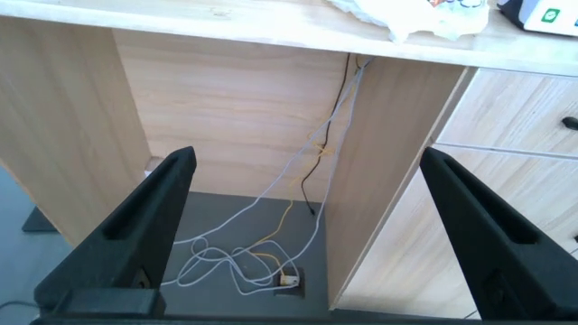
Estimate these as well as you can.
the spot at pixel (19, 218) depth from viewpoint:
1272mm
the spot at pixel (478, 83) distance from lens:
390mm
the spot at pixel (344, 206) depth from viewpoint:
1027mm
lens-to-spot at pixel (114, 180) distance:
979mm
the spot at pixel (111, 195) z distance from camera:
976mm
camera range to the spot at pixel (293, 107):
1045mm
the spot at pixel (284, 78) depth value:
969mm
